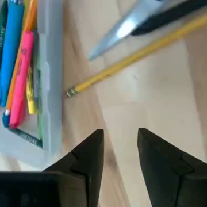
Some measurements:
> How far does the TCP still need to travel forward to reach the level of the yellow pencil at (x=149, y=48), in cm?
approx. 6.1 cm
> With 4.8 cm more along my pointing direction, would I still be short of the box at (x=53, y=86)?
yes
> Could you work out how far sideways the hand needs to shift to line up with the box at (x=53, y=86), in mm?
59 mm to the left
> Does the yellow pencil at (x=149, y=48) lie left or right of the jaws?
right
